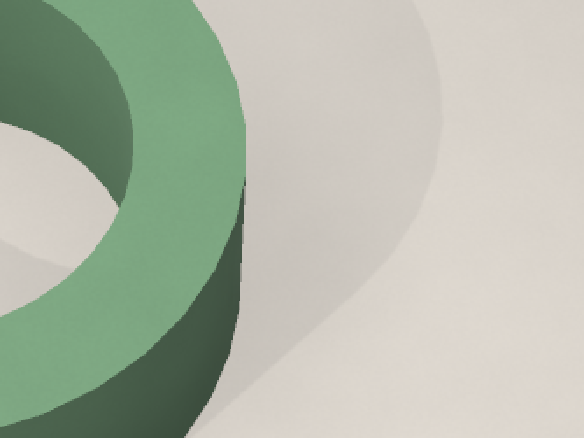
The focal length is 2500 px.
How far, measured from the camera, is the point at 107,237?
0.432 metres

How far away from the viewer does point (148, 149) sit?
44.2 centimetres

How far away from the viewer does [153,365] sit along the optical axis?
42.7 cm

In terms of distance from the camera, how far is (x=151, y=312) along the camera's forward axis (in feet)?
1.393

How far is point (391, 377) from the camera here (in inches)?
18.67

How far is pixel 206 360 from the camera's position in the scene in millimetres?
453

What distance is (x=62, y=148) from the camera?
49.8 cm
